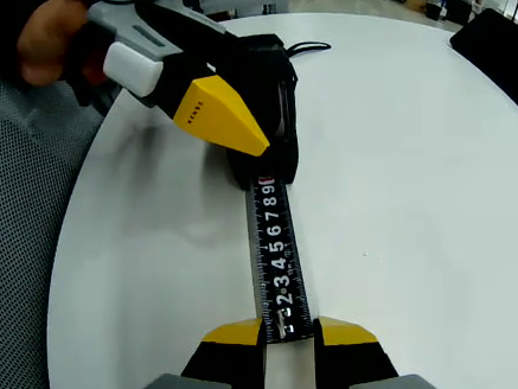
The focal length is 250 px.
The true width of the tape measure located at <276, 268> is two centimetres.
